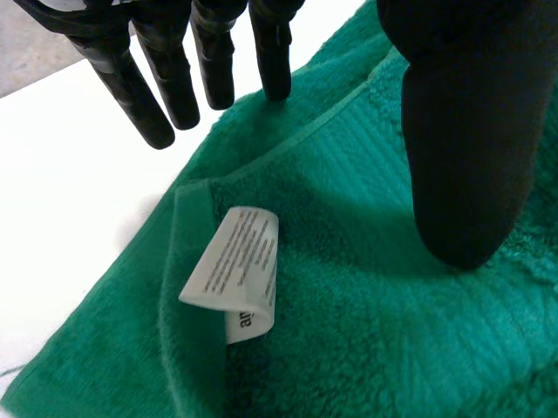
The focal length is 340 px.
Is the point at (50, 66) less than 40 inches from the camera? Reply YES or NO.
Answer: YES
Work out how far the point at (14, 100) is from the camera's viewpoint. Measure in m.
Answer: 0.422 metres
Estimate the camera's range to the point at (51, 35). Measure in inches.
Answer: 18.3 inches
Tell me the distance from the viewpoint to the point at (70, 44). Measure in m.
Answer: 0.484 metres
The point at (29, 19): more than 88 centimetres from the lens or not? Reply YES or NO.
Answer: NO
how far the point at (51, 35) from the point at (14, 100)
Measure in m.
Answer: 0.114 metres
